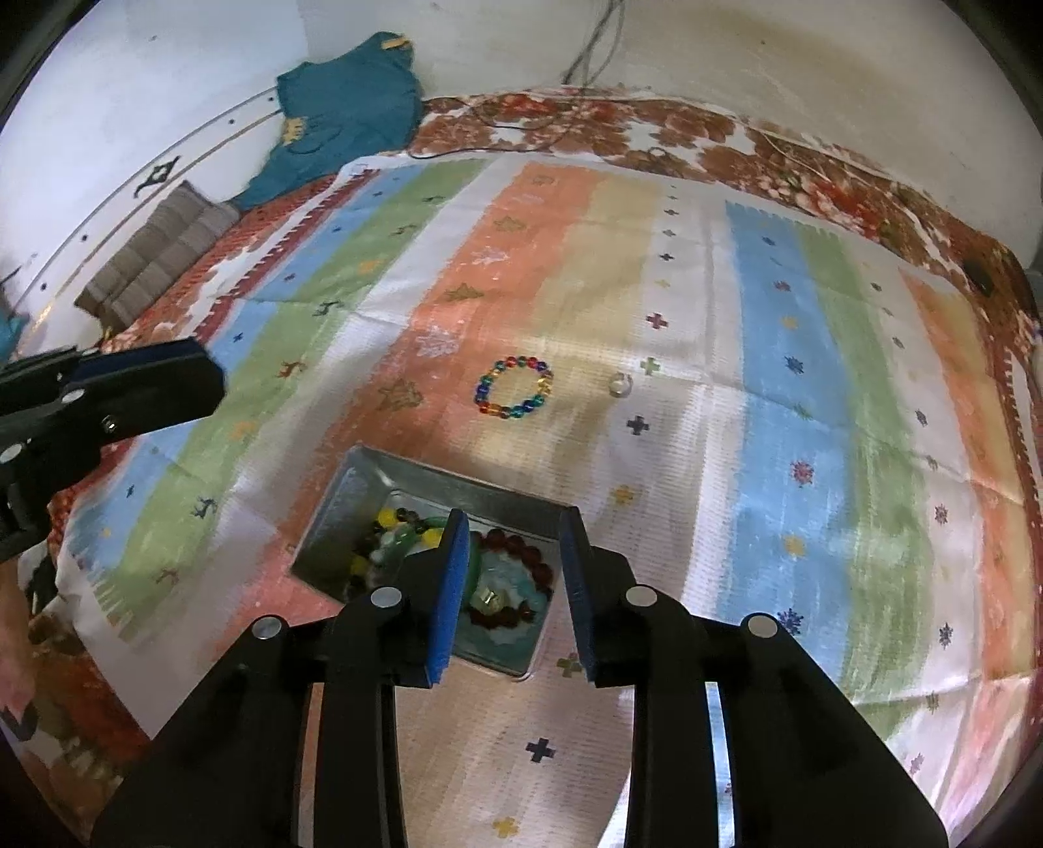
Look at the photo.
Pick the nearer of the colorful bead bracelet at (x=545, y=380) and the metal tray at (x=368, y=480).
metal tray
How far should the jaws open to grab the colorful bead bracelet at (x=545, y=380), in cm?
6.1
